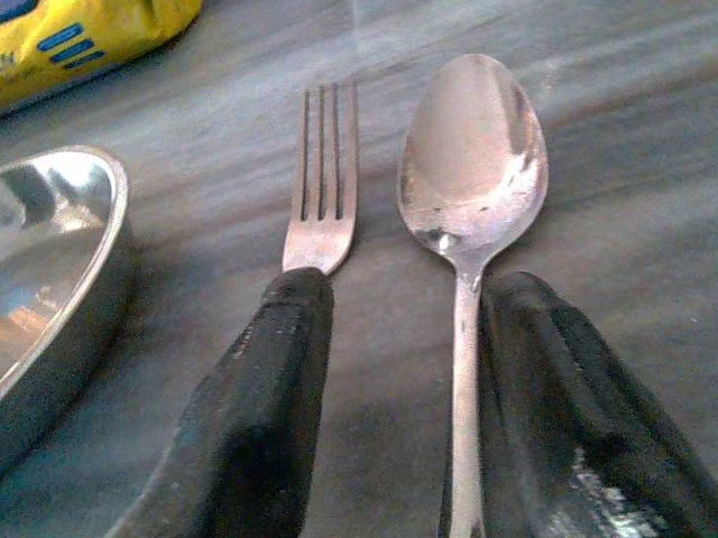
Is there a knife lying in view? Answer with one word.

No

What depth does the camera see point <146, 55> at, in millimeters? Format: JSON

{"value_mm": 347}

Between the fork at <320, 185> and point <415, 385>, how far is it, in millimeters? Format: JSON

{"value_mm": 82}

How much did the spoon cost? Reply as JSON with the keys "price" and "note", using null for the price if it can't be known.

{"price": null, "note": "The photo doesn't show what the spoon cost."}

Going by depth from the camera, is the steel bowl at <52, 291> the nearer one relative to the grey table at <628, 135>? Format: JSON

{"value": false}

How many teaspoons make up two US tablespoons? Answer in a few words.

Six teaspoons

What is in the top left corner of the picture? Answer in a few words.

A yellow package with blue markings

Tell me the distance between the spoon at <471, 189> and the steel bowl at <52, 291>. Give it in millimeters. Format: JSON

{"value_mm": 154}

